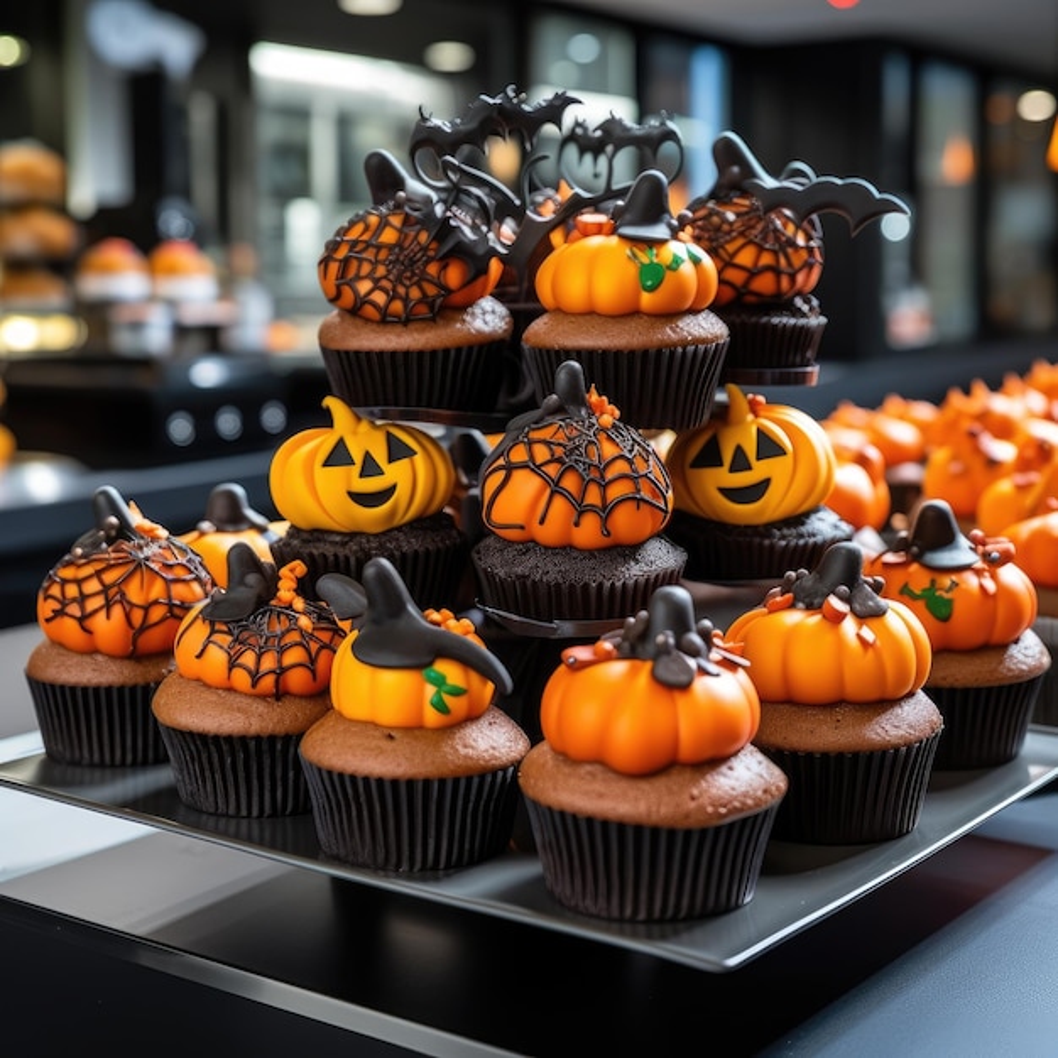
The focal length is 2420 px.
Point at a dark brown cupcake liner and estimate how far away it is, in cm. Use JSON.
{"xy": [649, 864], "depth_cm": 68.4}
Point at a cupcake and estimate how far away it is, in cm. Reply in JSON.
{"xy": [651, 771], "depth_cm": 68.8}
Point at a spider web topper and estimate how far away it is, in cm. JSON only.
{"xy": [577, 458], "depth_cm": 76.1}
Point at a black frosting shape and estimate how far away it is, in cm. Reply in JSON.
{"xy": [798, 186], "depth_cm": 84.8}
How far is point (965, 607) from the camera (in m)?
0.813
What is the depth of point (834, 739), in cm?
74.8
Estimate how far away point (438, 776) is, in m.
0.727
